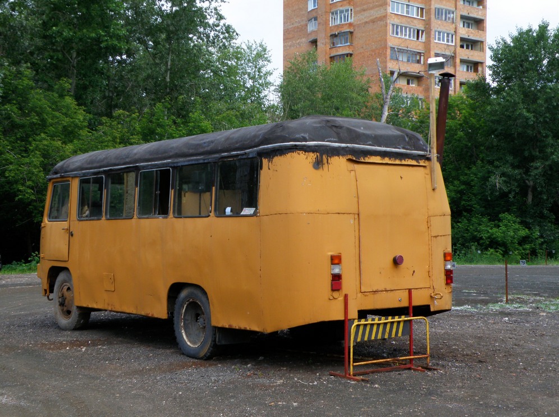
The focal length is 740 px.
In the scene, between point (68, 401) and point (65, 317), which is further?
point (65, 317)

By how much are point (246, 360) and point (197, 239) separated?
1.70 m

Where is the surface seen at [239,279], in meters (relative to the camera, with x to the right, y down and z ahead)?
(-0.49, 0.87, 9.00)

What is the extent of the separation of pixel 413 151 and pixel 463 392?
3205 mm

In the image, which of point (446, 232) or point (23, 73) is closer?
point (446, 232)

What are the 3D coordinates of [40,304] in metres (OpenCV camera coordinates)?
(-5.69, 2.28, 17.59)

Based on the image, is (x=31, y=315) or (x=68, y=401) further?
(x=31, y=315)

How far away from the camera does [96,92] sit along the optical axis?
4175 cm

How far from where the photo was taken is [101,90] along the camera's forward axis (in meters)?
42.7

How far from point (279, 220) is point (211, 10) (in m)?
37.9

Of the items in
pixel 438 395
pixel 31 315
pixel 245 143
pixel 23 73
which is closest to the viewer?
pixel 438 395

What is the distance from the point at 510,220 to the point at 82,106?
25196 millimetres

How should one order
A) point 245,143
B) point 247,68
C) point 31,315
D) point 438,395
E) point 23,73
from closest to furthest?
point 438,395 → point 245,143 → point 31,315 → point 23,73 → point 247,68

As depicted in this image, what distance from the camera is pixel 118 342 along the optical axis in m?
11.5

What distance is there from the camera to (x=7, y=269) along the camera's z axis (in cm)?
3272

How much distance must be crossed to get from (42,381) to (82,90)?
1410 inches

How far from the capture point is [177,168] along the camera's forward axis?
33.6 ft

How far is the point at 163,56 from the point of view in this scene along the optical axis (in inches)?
1714

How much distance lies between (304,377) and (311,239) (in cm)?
157

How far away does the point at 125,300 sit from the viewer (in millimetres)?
11266

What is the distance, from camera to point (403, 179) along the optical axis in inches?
365

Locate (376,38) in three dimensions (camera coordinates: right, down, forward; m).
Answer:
(10.31, -18.10, 78.75)

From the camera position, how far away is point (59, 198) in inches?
523
